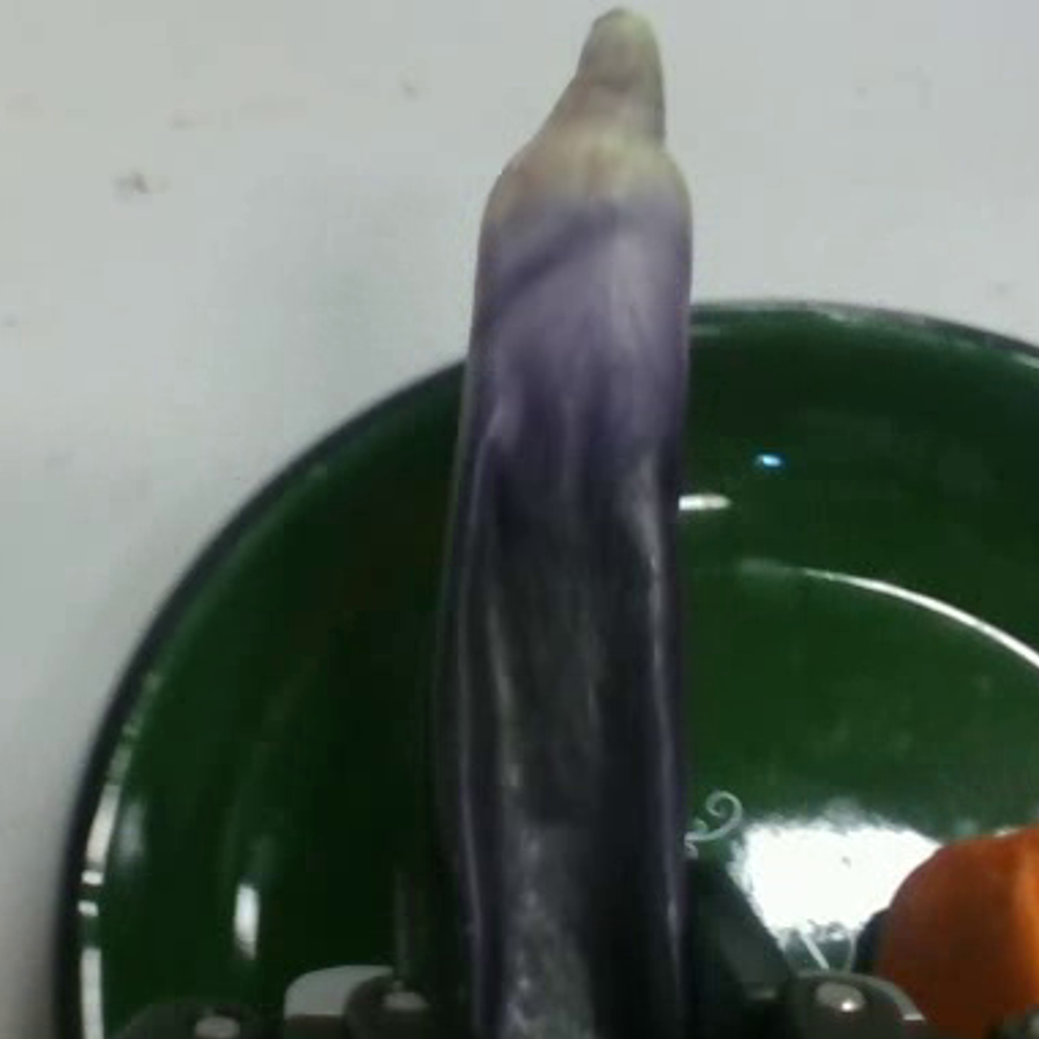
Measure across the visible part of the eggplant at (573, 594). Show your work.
Physical span ≈ 2.3 cm
Edges: (451, 593), (675, 596)
Span in the image = √((675 − 451)² + (596 − 593)²) = 224 px
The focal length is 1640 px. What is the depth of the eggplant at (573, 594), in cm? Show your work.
Distance from the camera = focal length × physical span ÷ span in the image = 1640 × 2.3 ÷ 224 = 16.8 cm
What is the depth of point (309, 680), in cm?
27.9
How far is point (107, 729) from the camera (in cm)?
25.6
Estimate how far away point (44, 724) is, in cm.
29.4
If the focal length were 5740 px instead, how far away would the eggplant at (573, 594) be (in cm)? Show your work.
Distance from the camera = focal length × physical span ÷ span in the image = 5740 × 2.3 ÷ 224 = 58.9 cm
